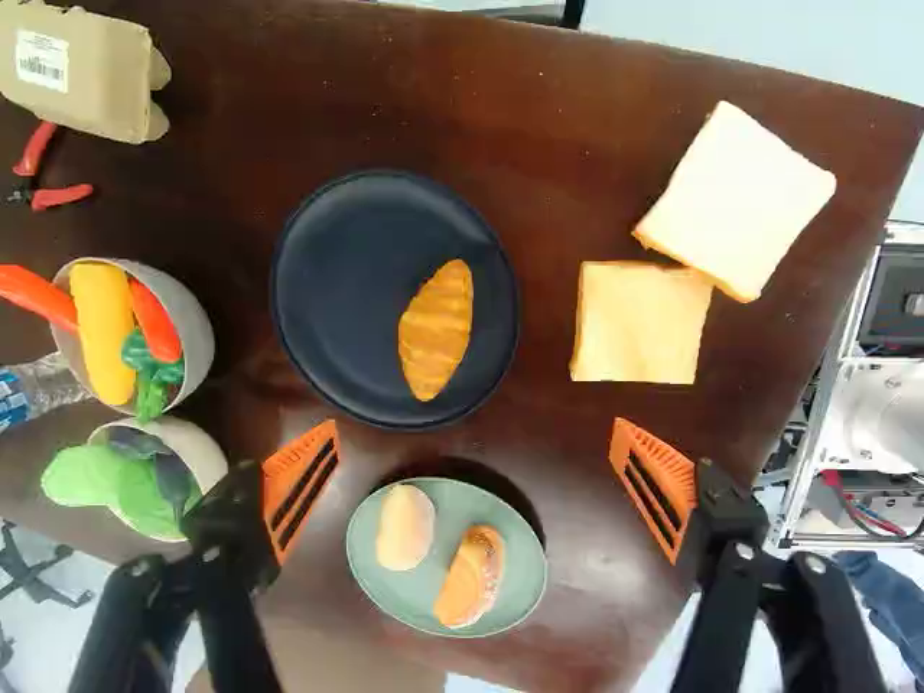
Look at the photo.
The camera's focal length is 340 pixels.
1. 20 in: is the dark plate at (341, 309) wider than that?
No
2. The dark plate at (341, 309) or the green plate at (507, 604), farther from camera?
green plate
